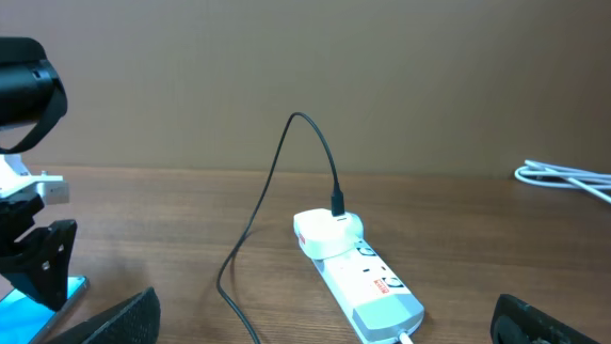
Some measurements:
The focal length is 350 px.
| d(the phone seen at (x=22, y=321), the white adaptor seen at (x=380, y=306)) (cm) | 33.3 |
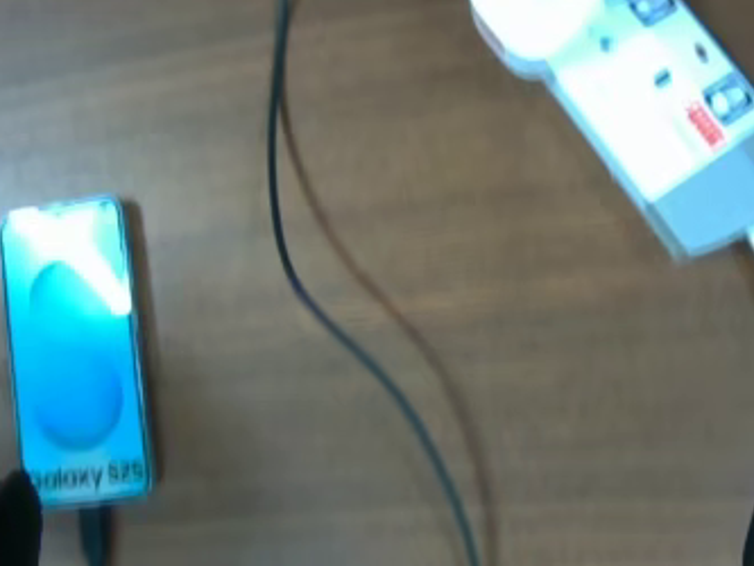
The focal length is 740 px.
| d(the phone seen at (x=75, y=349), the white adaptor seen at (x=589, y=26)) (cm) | 28.2 |
